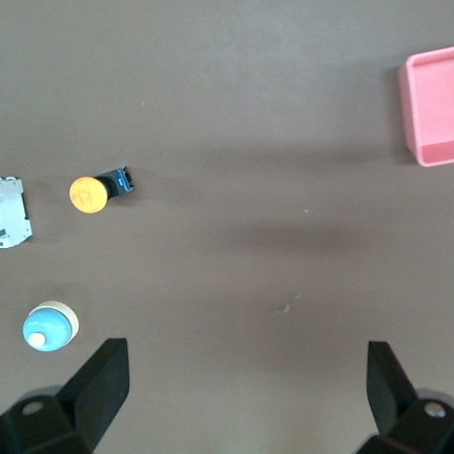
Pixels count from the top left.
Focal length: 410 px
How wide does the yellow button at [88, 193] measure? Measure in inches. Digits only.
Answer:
1.5
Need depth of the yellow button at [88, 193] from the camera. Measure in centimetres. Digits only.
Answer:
42.0
